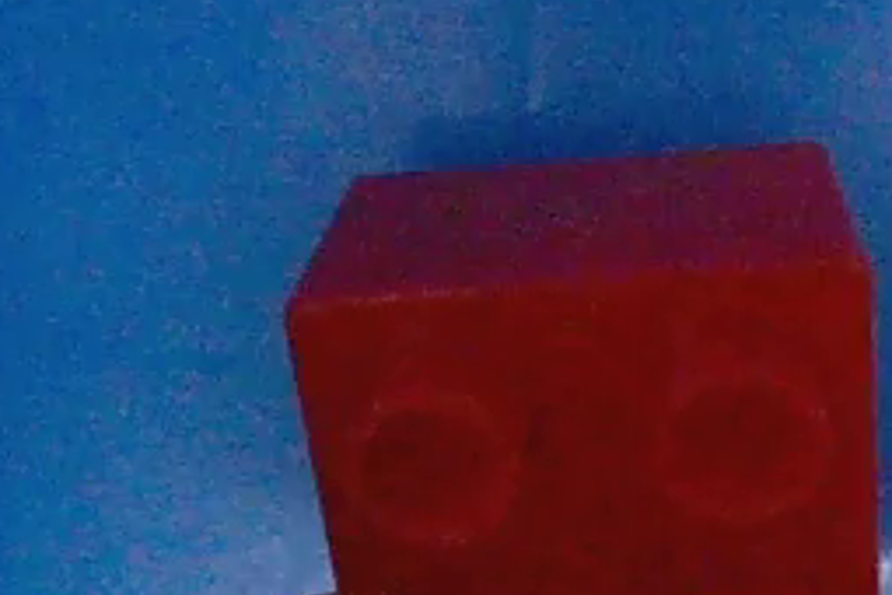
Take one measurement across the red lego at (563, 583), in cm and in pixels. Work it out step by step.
Real span ≈ 3.1 cm
Edges: (339, 589), (874, 577)
Apparent span = √((874 - 339)² + (589 - 577)²) = 535 px
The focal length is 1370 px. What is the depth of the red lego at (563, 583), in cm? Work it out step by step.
Distance = focal length · real span / apparent span = 1370 · 3.1 / 535 = 7.9 cm
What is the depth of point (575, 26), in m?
0.098
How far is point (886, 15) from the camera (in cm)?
9.7
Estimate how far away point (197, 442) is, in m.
0.106
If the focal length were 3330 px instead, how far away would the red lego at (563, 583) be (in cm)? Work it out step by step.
Distance = focal length · real span / apparent span = 3330 · 3.1 / 535 = 19.3 cm
